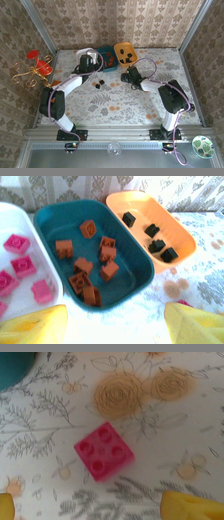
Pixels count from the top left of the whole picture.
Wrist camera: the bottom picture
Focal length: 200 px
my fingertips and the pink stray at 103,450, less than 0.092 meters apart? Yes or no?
yes

